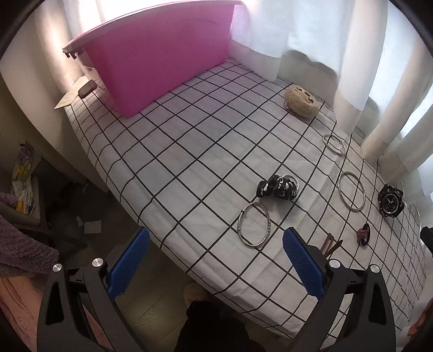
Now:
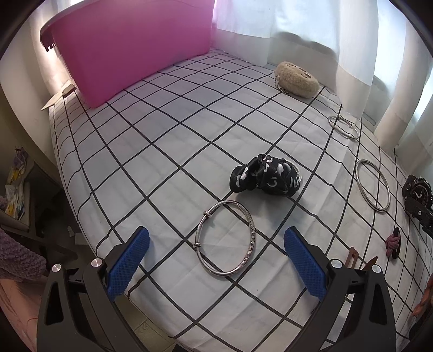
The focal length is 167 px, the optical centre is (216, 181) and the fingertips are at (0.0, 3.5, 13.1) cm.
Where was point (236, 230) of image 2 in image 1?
[259, 220]
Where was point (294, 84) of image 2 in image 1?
[299, 109]
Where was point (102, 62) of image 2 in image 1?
[137, 78]
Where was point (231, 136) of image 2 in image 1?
[254, 156]
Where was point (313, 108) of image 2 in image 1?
[312, 128]
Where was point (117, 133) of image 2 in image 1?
[162, 147]
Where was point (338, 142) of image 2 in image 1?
[327, 158]
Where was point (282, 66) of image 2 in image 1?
[291, 91]
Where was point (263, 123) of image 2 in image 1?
[275, 144]
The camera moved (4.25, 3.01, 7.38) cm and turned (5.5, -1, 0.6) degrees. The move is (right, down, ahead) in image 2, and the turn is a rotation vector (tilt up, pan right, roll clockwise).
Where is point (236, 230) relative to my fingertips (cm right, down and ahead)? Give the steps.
In image 1: (259, 220)
Lens distortion: too large to triangulate
Depth ≈ 11.6 cm
Right of the camera = (x − centre x) × depth ÷ focal length = (236 − 216) × 11.6 ÷ 167 = 1.4 cm
Down from the camera = (y − centre y) × depth ÷ focal length = (230 − 181) × 11.6 ÷ 167 = 3.4 cm
Offset = (right, down, depth) − fingertips = (1.4, 3.4, 11.6) − (0.0, 3.5, 13.1) = (1.4, -0.1, -1.5) cm
Would the fingertips close on that exact spot? yes
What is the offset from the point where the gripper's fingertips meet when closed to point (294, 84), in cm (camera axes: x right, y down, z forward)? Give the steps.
In image 1: (299, 109)
Lens distortion: too large to triangulate
Depth ≈ 19.0 cm
Right of the camera ≈ 11.1 cm
Down from the camera ≈ -13.8 cm
Offset = (right, down, depth) − fingertips = (11.1, -13.8, 19.0) − (0.0, 3.5, 13.1) = (11.1, -17.3, 5.9) cm
Would the fingertips close on that exact spot? no
